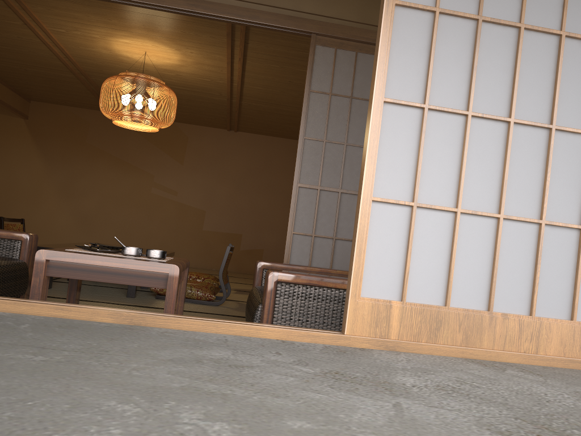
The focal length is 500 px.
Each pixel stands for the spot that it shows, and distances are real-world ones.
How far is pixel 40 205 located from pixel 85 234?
35.0 inches

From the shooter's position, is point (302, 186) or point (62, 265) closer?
point (62, 265)

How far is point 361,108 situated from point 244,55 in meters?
2.01

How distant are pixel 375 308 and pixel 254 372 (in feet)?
1.72

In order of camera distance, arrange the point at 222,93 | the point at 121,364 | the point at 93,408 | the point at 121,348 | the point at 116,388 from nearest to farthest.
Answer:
the point at 93,408
the point at 116,388
the point at 121,364
the point at 121,348
the point at 222,93

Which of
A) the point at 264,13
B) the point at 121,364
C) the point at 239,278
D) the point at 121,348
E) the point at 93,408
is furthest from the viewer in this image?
the point at 239,278

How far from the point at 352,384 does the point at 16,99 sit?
8626 millimetres

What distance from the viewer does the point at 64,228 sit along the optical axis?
8.57 meters

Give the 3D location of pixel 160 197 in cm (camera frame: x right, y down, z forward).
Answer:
(-226, -53, 878)

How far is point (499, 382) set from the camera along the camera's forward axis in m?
1.18

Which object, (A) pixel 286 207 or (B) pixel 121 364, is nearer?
(B) pixel 121 364

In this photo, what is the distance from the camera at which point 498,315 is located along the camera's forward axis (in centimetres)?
147

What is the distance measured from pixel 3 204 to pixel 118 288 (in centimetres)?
490

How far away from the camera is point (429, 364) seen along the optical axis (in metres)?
1.29

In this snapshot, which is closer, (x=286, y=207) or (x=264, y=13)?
(x=264, y=13)

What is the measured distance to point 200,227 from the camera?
8.85m

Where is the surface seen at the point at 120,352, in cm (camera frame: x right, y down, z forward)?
(-35, 25, 103)

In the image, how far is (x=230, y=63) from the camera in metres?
5.41

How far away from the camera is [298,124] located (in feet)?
25.9

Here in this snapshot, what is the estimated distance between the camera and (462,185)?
1.46 meters

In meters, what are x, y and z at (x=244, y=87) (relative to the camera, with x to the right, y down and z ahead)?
(-0.58, -1.76, 6.30)

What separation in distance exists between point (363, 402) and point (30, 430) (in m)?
0.53

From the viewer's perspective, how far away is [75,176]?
28.2 ft
